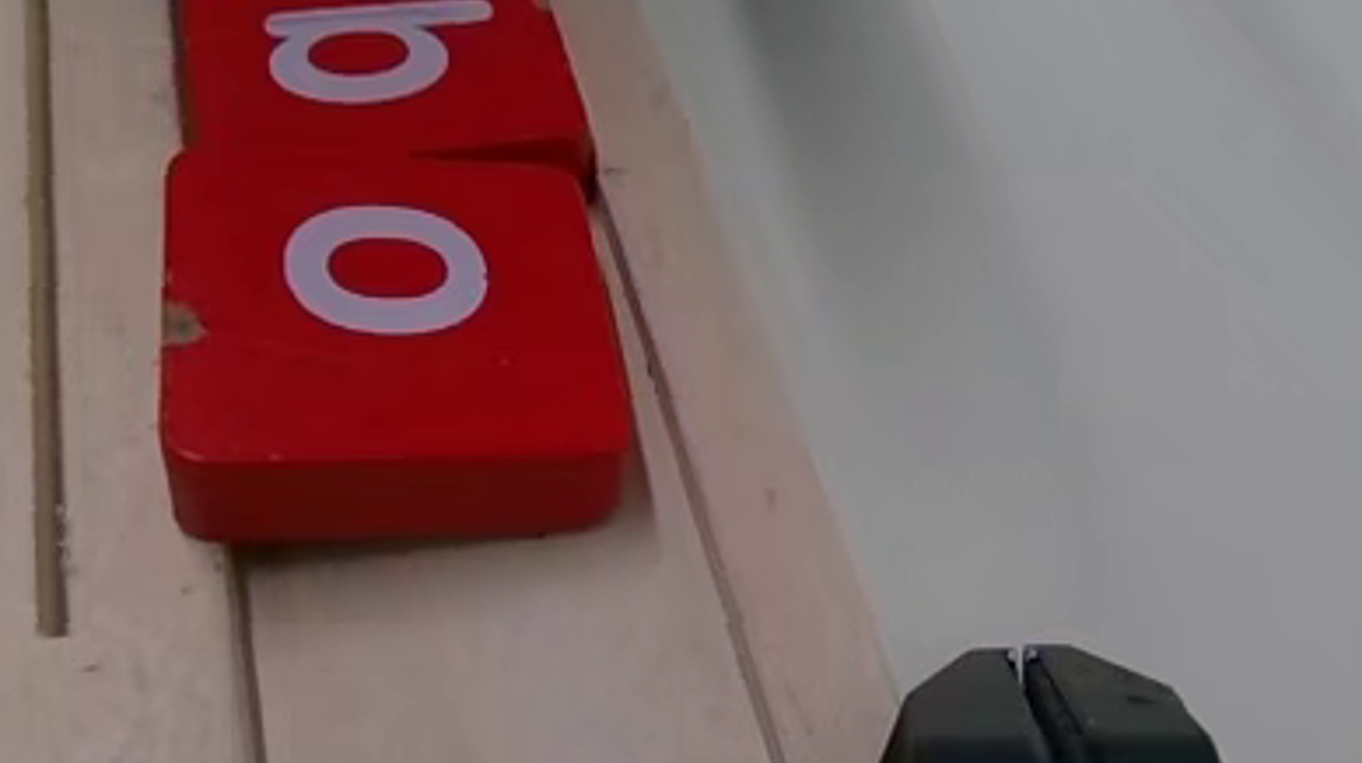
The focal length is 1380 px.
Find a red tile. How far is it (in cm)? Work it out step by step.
Location: (393, 358)
Opposite edges: (166, 344), (617, 344)
Size in pixels = 617 − 166 = 451 px
Actual size ≈ 3.4 cm
Depth = focal length × actual size ÷ size in pixels = 1380 × 3.4 ÷ 451 = 10.4 cm
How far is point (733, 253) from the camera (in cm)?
13.4
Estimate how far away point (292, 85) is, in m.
0.122
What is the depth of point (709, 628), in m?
0.111
